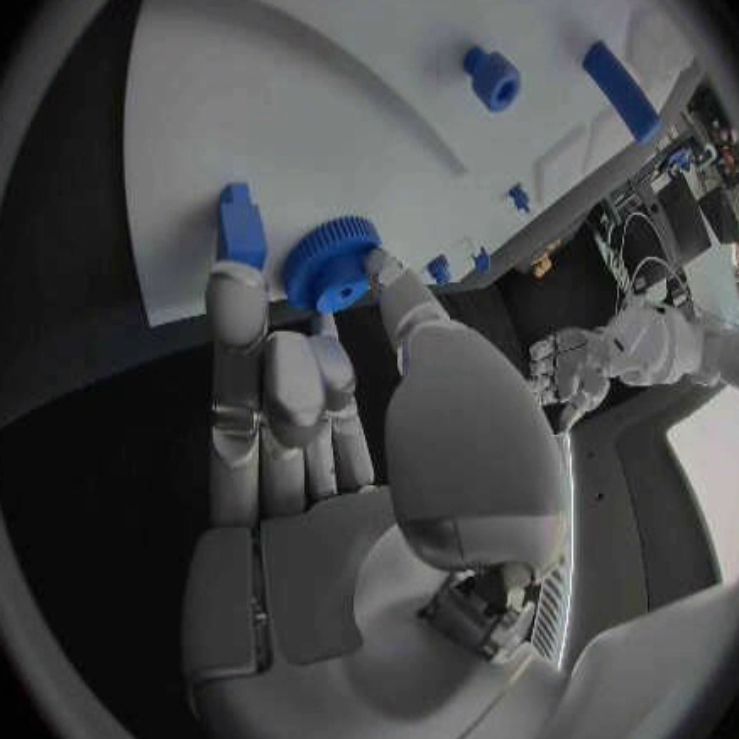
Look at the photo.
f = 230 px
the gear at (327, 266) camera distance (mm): 110
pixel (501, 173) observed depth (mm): 118
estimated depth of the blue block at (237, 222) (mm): 54
